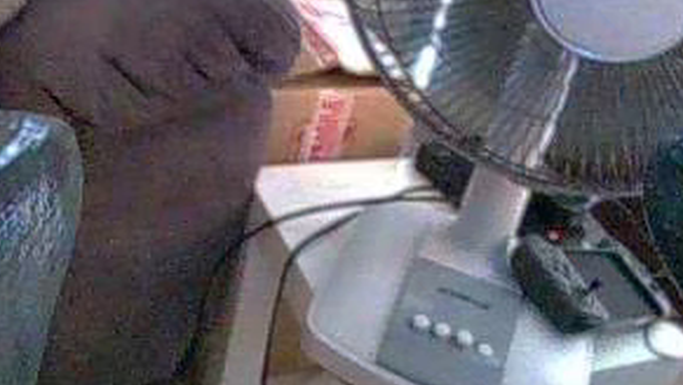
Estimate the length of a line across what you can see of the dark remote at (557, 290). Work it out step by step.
Real size ≈ 9.5 cm
Endpoints: (519, 242), (589, 330)
Size in the image = √((589 − 519)² + (330 − 242)²) = 112 px
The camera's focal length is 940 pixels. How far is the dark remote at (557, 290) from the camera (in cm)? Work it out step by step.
Distance = focal length × real size / size in the image = 940 × 9.5 / 112 = 79.7 cm
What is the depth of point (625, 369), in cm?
88.6
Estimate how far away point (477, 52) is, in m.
0.652
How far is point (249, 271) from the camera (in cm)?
102.0
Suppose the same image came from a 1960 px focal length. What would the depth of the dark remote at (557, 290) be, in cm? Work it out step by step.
Distance = focal length × real size / size in the image = 1960 × 9.5 / 112 = 166.2 cm
